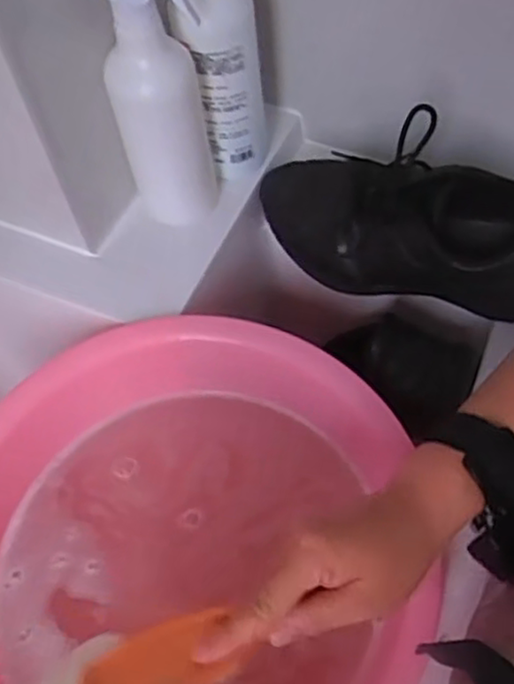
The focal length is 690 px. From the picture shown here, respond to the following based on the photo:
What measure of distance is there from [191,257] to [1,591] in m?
0.317

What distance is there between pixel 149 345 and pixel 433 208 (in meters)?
0.256

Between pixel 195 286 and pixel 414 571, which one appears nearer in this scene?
pixel 414 571

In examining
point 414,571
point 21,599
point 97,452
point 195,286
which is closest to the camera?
point 414,571

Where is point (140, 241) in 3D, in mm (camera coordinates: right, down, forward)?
(-102, -89, 626)

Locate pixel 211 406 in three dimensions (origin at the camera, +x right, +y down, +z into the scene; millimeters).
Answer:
(-39, 56, 610)

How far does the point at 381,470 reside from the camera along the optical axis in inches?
21.63

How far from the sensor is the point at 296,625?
36.5 centimetres

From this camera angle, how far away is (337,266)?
622 mm

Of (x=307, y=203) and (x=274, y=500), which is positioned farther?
(x=307, y=203)

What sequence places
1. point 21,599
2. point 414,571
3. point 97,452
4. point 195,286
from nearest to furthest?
point 414,571
point 21,599
point 97,452
point 195,286

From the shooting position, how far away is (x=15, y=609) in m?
0.536

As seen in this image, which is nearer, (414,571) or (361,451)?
(414,571)

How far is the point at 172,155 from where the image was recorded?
0.577 metres

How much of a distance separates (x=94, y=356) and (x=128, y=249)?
0.116 meters

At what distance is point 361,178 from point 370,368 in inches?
6.66

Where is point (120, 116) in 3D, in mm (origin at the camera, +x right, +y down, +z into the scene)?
(-102, -170, 535)

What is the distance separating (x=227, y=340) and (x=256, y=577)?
18.7 cm

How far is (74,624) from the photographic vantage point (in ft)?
1.738

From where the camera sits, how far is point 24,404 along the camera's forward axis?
21.15 inches

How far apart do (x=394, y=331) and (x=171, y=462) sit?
21.9cm

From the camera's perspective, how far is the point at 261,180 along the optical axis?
25.88 inches

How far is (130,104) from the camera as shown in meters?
0.526
